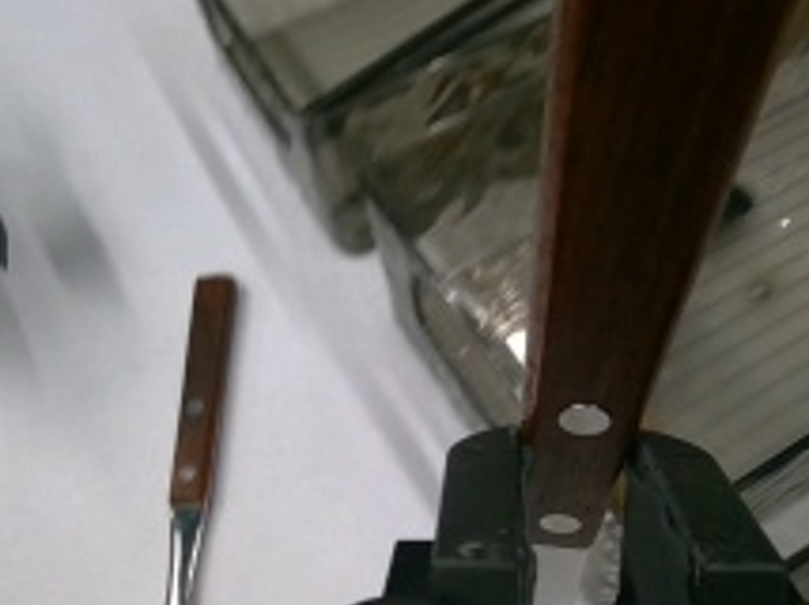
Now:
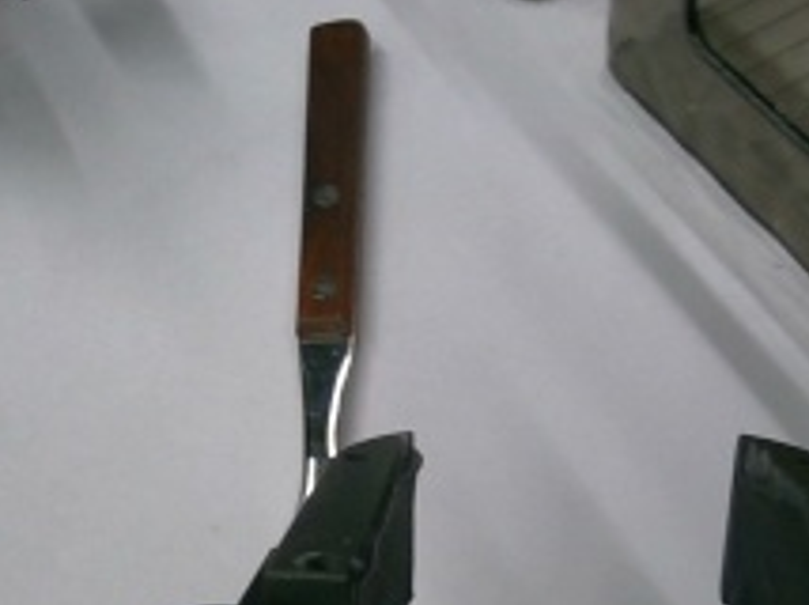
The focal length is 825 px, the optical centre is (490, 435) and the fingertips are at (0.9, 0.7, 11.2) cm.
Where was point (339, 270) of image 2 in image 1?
[199, 460]
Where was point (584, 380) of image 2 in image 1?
[353, 541]
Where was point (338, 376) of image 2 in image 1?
[196, 536]
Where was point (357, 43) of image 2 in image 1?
[227, 292]
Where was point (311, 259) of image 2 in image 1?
[183, 449]
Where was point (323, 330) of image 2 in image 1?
[188, 501]
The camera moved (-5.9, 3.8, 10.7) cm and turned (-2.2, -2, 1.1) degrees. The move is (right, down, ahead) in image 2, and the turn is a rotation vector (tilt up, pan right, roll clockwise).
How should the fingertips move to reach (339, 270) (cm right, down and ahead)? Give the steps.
Match in image 1: (199, 460)
Lens distortion: small
With the camera's turn undone = (199, 460) rotated by (2.2, 2, -1.1) degrees = (231, 433)
Disparity in y = 433 - 270 = 163 px
Pixels from centre = 433 - 435 = -2 px
Depth = (focal length * move down - pixels from centre * move ahead) / disparity = (825 * 3.8 - (-2) * 10.7) / 163 = (3135 - (-21.4)) / 163 = 3156.4 / 163 = 19.4 cm
Right of the camera = (x - centre x) * depth / focal length = (339 - 490) * 19.4 / 825 = -3.6 cm
Down from the camera = (y - centre y) * depth / focal length = (270 - 435) * 19.4 / 825 = -3.9 cm
From the fingertips = (right, down, depth) - fingertips = (-3.6, -3.9, 19.4) - (0.9, 0.7, 11.2) = (-4.5, -4.6, 8.2) cm
If I closed now, would that point be between the fingertips? no
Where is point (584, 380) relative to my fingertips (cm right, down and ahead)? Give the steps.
Match in image 1: (353, 541)
Lens distortion: small
With the camera's turn undone = (353, 541) rotated by (2.2, 2, -1.1) degrees = (385, 511)
Disparity in x = 385 - 584 = -199 px
Pixels from centre = 385 - 490 = -105 px
Depth = (focal length * move right - pixels from centre * move ahead) / disparity = (825 * (-5.9) - (-105) * 10.7) / (-199) = (-4867.5 - (-1123.5)) / (-199) = -3744 / (-199) = 18.8 cm
Right of the camera = (x - centre x) * depth / focal length = (584 - 490) * 18.8 / 825 = 2.1 cm
Down from the camera = (y - centre y) * depth / focal length = (380 - 435) * 18.8 / 825 = -1.3 cm
From the fingertips = (right, down, depth) - fingertips = (2.1, -1.3, 18.8) - (0.9, 0.7, 11.2) = (1.2, -2.0, 7.6) cm
If I closed now, would that point be between the fingertips? no
